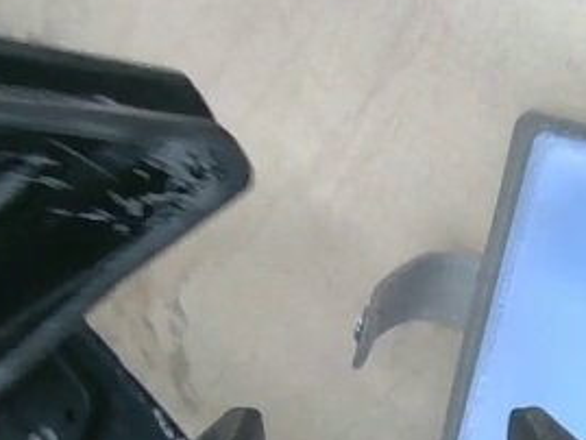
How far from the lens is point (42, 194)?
0.499 ft

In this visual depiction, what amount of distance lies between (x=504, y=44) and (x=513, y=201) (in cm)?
4.1

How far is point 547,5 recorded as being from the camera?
0.242 m

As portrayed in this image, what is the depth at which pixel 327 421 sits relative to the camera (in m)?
0.296

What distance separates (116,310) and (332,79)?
5.35 inches

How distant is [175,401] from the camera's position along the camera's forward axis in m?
0.349

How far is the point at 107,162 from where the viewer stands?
154 mm

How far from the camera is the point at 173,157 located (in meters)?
0.157

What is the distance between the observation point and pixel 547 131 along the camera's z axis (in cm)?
24.1

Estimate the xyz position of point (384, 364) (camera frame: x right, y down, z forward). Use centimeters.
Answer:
(2.8, 4.4, 28.1)

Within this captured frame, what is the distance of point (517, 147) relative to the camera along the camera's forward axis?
24.8 cm

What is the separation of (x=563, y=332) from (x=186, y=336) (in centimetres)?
15.8

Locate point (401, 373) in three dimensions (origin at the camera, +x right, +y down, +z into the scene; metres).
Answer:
(0.032, 0.045, 0.275)

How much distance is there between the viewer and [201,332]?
1.107 ft

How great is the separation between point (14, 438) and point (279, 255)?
16.9 centimetres

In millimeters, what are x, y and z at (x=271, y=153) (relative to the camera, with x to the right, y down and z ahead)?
(-6, -21, 312)

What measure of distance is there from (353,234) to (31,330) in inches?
5.70
